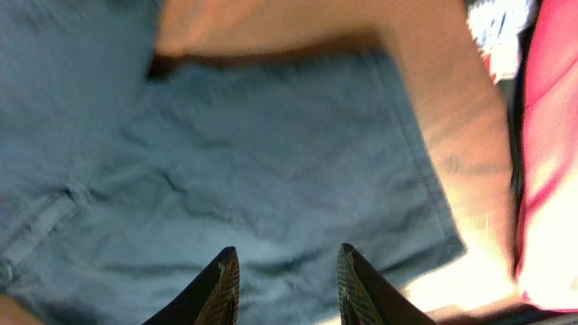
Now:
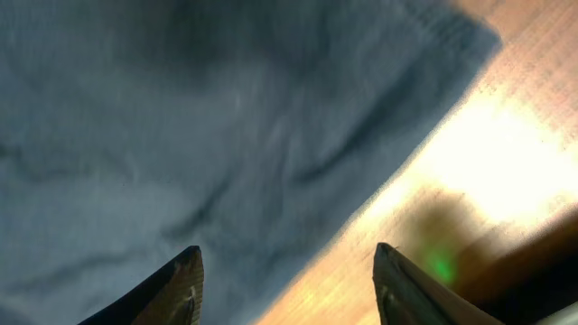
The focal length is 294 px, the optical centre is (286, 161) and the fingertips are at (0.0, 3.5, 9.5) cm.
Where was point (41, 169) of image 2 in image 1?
[198, 208]
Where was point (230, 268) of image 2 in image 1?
[299, 302]
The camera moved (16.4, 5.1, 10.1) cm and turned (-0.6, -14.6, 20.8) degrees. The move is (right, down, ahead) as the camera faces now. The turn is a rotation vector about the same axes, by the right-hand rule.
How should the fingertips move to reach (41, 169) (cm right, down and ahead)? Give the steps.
Same point in image 1: (198, 208)
Lens distortion: small
Without the rotation = (198, 208) rotated by (0.6, 14.6, -20.8) degrees = (295, 217)
Parallax in x = 295 - 41 = 254 px
Pixels from centre = 295 - 286 = 9 px
Depth = (focal length * move right - pixels from centre * move ahead) / parallax = (294 * 16.4 - 9 * 10.1) / 254 = (4821.6 - 90.9) / 254 = 4730.7 / 254 = 18.6 cm
Right of the camera: about -15.7 cm
Down from the camera: about 0.5 cm
From the fingertips = (right, down, depth) - fingertips = (-15.7, 0.5, 18.6) - (0.0, 3.5, 9.5) = (-15.7, -3.0, 9.1) cm
Would closing now pinch that exact spot? no
